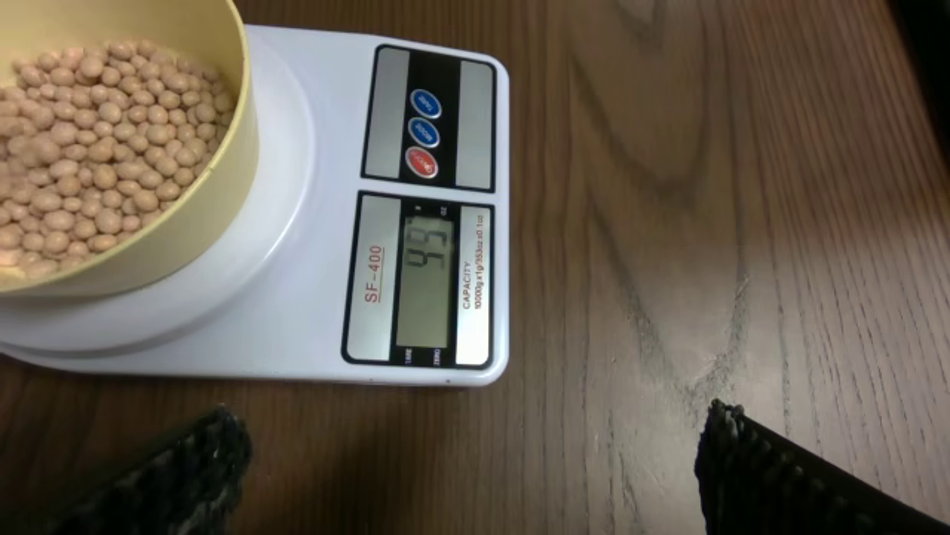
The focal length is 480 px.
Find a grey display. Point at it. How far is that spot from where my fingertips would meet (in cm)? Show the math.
Where the fingertips would meet: pixel (473, 438), depth ≈ 9.5 cm
Grey display: pixel (426, 244), depth ≈ 19.2 cm
Forward = object depth − fingertip depth = 19.2 − 9.5 = 9.7 cm
Right of the fingertips ≈ -1.9 cm
Down from the fingertips ≈ -4.3 cm
Distance = √(forward² + right² + down²) = √(9.7² + (-1.9)² + (-4.3)²) = 10.8 cm
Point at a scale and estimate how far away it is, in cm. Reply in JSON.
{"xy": [345, 289], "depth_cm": 17.9}
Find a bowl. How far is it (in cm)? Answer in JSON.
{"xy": [196, 27], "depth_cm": 16.8}
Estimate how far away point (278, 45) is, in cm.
21.0
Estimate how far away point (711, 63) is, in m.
0.261
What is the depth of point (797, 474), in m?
0.072
